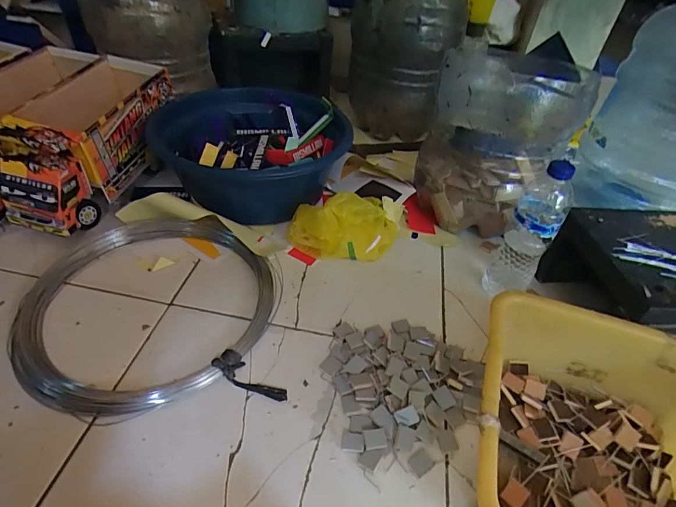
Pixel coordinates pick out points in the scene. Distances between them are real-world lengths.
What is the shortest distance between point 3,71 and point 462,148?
874 millimetres

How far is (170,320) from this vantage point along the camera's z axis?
1.832 feet

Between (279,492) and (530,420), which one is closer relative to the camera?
(279,492)

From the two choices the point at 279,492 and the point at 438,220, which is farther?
the point at 438,220

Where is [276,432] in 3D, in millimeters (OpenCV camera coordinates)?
(-71, 204, 451)

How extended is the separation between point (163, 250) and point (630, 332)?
65.1 centimetres

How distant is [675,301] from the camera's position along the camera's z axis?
45.7 cm

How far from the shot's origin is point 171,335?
543 millimetres

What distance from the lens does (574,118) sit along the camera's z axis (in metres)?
0.585

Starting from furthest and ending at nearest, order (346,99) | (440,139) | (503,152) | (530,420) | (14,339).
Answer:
1. (346,99)
2. (440,139)
3. (503,152)
4. (14,339)
5. (530,420)

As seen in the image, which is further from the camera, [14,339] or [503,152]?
[503,152]

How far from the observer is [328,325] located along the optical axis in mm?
564

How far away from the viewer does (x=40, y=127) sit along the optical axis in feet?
1.912

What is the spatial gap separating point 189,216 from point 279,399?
34.6 centimetres

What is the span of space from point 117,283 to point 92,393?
18.5 cm

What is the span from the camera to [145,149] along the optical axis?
2.475 feet

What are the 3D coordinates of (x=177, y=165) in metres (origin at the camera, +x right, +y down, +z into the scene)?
(-0.268, -0.146, 0.662)

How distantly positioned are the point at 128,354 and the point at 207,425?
15.1cm

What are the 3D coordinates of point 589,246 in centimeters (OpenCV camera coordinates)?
(36.4, -1.0, 57.4)

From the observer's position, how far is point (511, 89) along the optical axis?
54.0cm

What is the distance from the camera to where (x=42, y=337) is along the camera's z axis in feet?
1.697

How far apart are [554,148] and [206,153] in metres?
0.553

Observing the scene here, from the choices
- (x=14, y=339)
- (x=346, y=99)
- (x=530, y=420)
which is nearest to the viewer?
(x=530, y=420)
